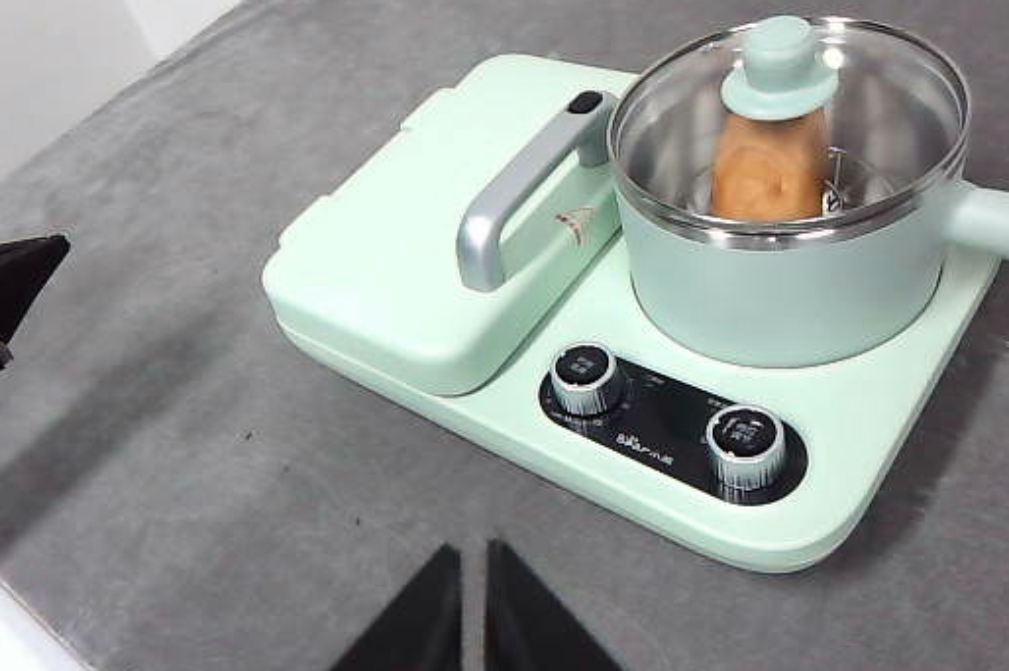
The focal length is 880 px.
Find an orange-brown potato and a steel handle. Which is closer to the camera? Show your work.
Orange-brown potato: pixel (770, 163), depth ~ 40.1 cm
Steel handle: pixel (578, 128), depth ~ 47.2 cm
Compare the depths: 40.1 < 47.2
Closer to the camera: orange-brown potato
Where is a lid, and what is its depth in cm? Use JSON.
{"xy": [364, 285], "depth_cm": 48.9}
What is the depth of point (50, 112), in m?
1.512
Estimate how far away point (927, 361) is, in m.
0.407
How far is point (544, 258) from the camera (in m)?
0.473
